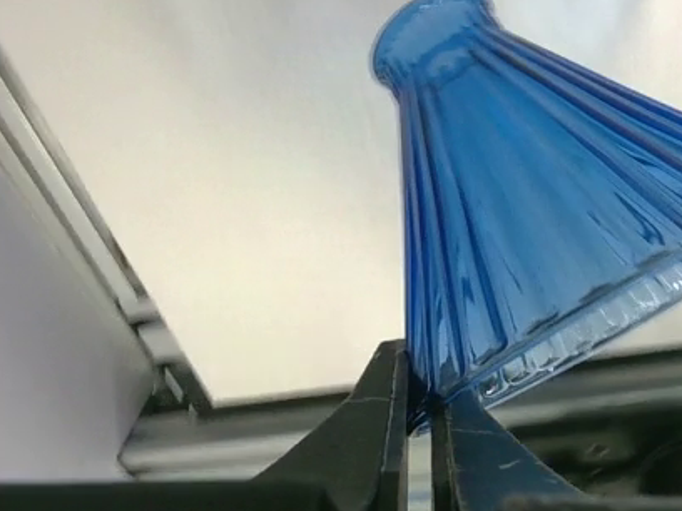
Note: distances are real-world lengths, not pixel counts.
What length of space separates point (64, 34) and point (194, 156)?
58mm

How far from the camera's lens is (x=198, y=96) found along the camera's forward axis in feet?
0.795

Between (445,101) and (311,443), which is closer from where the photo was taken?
(311,443)

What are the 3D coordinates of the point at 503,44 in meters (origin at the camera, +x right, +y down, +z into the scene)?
(0.036, -0.047, 0.145)

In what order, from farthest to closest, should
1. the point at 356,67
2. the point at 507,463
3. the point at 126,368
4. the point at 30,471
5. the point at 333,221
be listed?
1. the point at 126,368
2. the point at 30,471
3. the point at 333,221
4. the point at 356,67
5. the point at 507,463

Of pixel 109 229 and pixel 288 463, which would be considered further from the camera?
pixel 109 229

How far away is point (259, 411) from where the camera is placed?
0.360 metres

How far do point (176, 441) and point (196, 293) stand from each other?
122mm

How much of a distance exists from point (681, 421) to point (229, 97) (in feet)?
0.814

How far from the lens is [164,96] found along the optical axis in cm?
24.5

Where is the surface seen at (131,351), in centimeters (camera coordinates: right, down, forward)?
(-11.5, 5.3, 37.2)

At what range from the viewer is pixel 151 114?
0.249 meters

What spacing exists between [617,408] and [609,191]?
216 millimetres

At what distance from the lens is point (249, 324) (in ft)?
0.999

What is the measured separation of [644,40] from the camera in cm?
20.5

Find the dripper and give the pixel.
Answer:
[574,217]

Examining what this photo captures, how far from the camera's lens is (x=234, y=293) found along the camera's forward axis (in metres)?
0.295

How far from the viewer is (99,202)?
276mm
